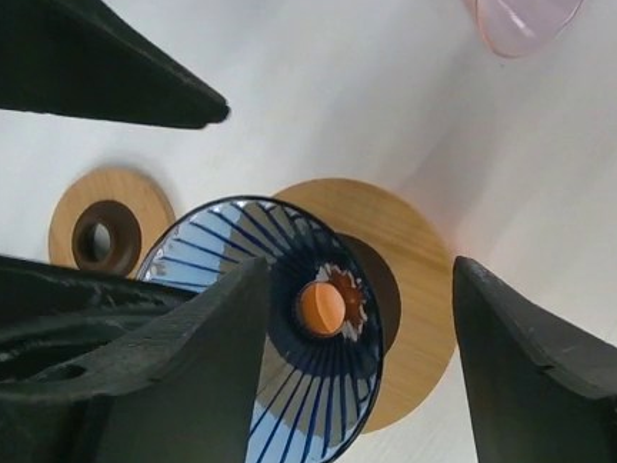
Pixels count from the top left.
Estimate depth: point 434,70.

~38.0 cm

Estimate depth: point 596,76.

~34.0 cm

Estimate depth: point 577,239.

~34.5 cm

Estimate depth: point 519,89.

~35.9 cm

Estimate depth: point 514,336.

~8.8 cm

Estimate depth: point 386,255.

~25.1 cm

